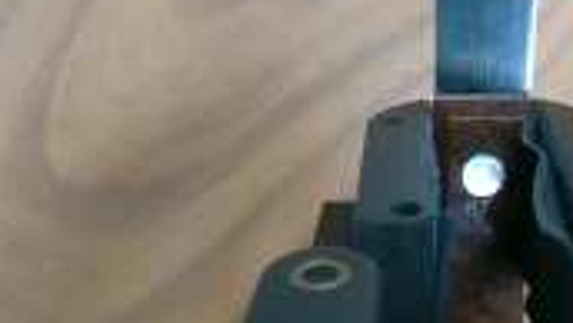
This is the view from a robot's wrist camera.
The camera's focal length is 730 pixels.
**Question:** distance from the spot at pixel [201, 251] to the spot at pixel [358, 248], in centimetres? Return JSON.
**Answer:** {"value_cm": 7.3}

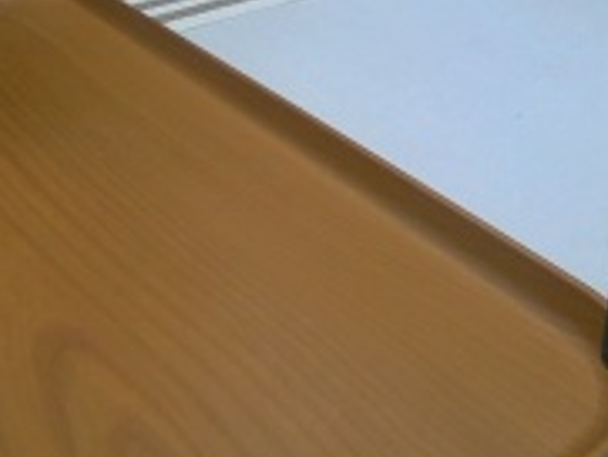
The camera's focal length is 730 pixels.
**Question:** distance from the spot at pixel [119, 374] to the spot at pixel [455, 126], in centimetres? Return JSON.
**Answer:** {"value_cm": 18.3}

